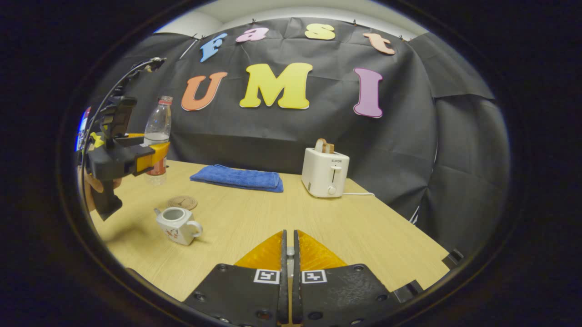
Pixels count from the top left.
- Distance of point x=165, y=225 from camera < 0.09 m?
- No.
- How far away from the viewer does point x=175, y=136 sit in m?
- I'd estimate 0.710 m.
- Let me know whether point x=180, y=107 is farther from the camera than 0.48 m.
- Yes.
- At what distance from the camera does point x=274, y=92 appear in m?
- Around 0.597 m.
- Estimate depth: point x=353, y=185. (Unit: m)
- Close to 0.639 m.
- camera to point x=190, y=110 distance pls
(Unit: m)
- 0.657 m, roughly.
